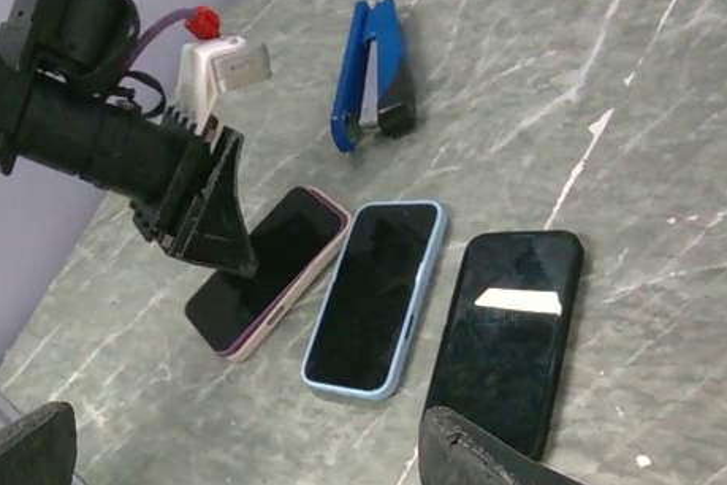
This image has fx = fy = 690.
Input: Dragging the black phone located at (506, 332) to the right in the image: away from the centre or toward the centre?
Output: Away from the centre
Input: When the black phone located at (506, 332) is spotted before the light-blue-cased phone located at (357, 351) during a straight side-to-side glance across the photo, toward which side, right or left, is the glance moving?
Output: Left
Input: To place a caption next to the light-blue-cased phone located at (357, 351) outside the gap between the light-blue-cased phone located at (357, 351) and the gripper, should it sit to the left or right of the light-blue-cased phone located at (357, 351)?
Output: Right
